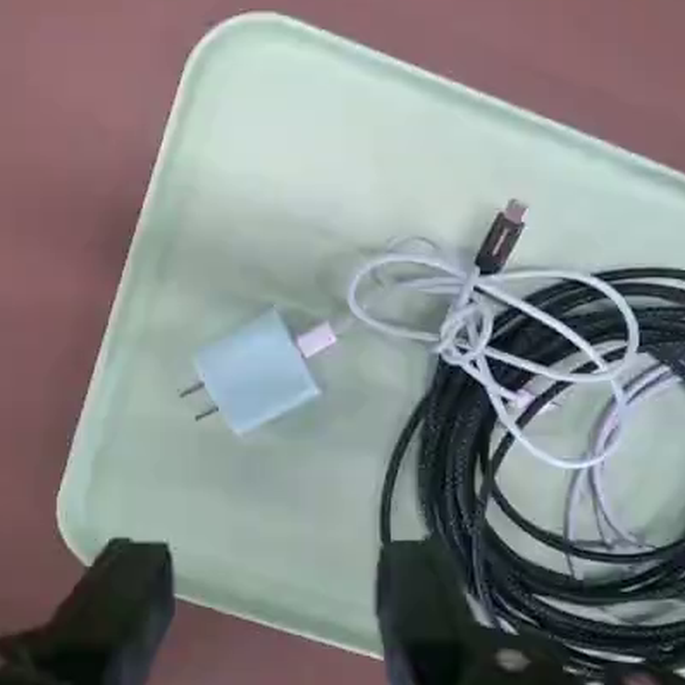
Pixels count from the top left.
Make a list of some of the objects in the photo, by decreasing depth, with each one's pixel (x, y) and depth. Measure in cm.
white charger adapter: [255, 374], 30.5 cm
white cable: [462, 341], 30.4 cm

